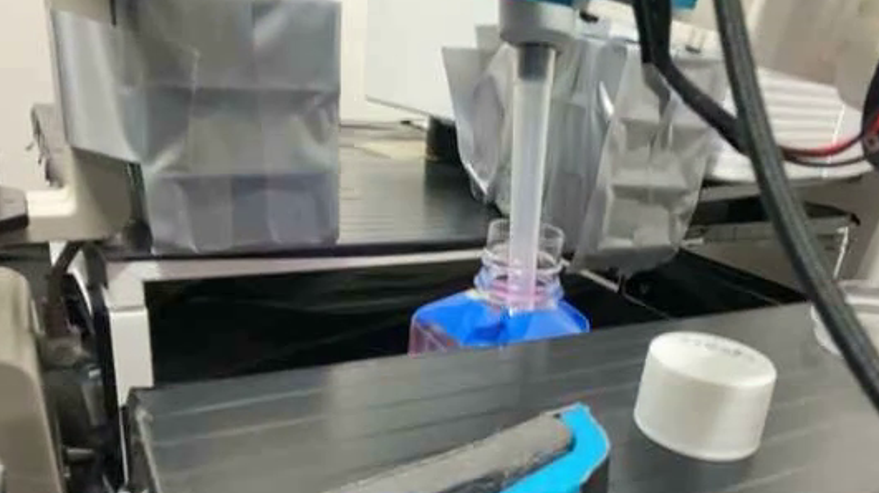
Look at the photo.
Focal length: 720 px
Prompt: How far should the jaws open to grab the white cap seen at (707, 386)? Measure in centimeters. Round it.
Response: 4 centimeters, roughly.

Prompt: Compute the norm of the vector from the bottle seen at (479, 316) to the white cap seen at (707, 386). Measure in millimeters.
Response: Somewhere around 126 millimeters.

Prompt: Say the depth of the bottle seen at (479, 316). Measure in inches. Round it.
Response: Depth: 12 inches.

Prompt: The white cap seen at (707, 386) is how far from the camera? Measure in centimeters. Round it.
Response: I'd say 21 centimeters.

